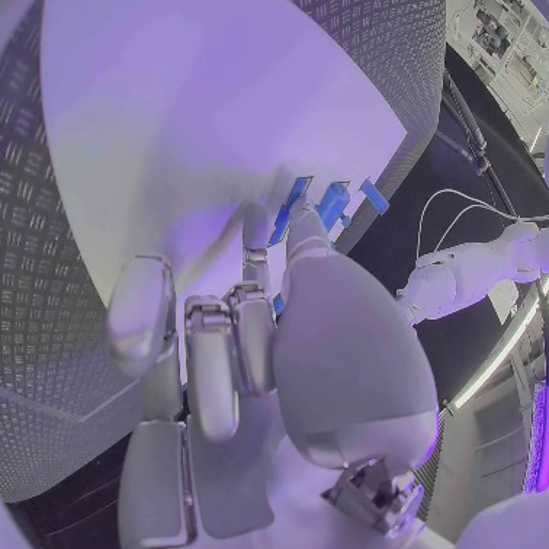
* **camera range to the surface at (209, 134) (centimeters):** 7.1
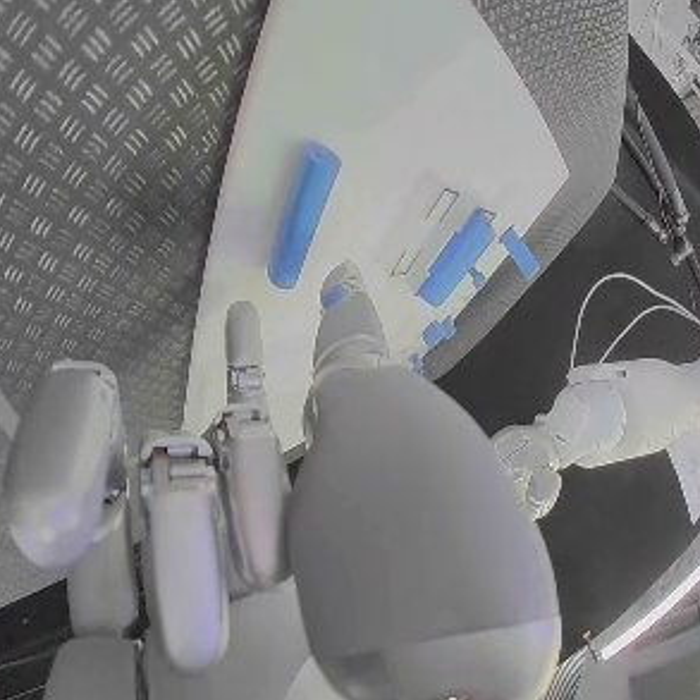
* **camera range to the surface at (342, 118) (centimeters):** 11.3
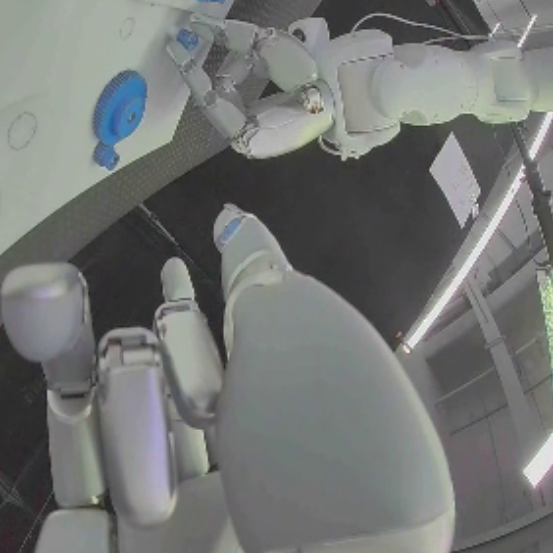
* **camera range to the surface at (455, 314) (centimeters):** 230.2
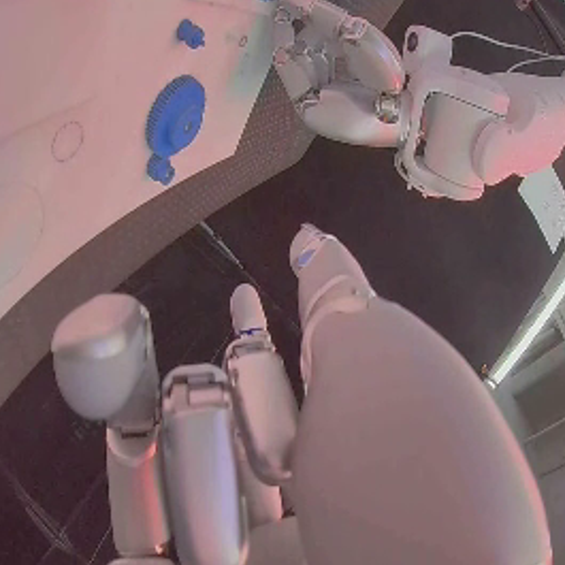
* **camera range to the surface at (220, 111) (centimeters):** 31.3
